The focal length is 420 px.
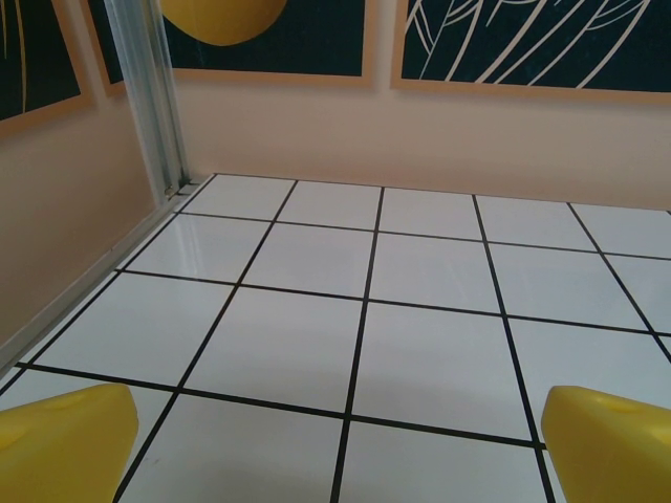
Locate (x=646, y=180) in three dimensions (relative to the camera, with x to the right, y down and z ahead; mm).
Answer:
(337, -79, 442)

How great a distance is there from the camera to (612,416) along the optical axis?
2.91 inches

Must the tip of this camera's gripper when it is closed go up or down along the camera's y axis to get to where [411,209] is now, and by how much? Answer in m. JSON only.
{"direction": "up", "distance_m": 0.081}

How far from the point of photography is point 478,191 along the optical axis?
0.48 meters

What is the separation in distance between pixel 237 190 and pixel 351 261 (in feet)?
0.61

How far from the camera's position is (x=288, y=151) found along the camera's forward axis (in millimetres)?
495

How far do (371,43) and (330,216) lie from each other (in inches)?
7.15

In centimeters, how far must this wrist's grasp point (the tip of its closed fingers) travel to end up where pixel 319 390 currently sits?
15.5

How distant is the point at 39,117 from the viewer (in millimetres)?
343

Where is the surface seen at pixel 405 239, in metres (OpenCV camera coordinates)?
(0.066, -0.014, 0.382)

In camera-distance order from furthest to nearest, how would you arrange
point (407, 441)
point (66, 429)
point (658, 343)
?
point (658, 343) > point (407, 441) > point (66, 429)

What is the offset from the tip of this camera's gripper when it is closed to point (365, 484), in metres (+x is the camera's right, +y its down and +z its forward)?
(0.014, 0.076, 0.103)

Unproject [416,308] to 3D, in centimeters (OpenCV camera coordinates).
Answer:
(6.1, 4.0, 30.2)

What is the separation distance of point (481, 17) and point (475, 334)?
306 mm

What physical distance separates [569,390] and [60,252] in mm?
400

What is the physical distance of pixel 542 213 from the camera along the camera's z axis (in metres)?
0.42

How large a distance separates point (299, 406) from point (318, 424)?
16 mm

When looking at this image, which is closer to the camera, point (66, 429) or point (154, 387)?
point (66, 429)

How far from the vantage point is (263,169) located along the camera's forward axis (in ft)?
1.68

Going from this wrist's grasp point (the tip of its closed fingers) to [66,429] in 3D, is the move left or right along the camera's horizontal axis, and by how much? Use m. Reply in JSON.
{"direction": "left", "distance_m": 0.048}

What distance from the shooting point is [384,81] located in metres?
0.44

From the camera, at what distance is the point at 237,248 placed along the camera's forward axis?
14.45 inches

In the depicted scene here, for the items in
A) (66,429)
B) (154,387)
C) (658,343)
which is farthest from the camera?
(658,343)

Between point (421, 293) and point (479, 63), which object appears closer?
point (421, 293)

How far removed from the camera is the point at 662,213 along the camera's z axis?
1.405 feet

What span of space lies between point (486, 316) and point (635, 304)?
4.63 inches

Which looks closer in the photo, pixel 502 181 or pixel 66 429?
pixel 66 429
